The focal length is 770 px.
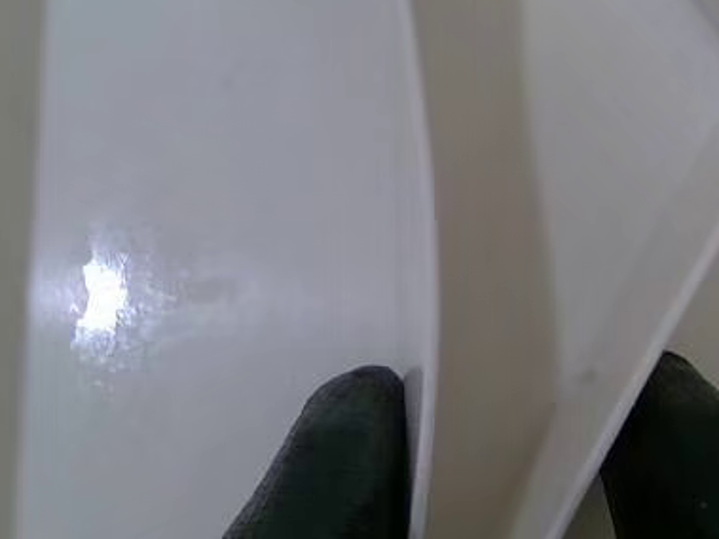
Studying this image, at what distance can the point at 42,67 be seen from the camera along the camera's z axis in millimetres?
141

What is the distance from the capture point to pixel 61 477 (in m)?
0.11

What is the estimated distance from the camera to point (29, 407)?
113 mm

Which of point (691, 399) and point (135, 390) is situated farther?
point (135, 390)

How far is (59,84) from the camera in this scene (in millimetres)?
132

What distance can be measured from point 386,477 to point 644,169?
0.07 m

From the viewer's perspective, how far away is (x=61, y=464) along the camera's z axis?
4.36 inches

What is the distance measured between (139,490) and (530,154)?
7.6 cm

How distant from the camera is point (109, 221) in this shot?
0.389 feet

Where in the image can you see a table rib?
[682,274]

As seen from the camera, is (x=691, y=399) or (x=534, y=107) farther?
(x=534, y=107)

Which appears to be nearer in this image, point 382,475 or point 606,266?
point 382,475

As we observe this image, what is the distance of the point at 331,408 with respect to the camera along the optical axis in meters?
0.08

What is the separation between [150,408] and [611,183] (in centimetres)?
7.6

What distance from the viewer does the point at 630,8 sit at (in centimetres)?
12.5

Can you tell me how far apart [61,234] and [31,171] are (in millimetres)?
11

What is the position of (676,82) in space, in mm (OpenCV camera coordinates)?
(51, -30, 120)

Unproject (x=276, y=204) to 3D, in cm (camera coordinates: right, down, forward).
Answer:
(-1.2, -1.0, 11.8)
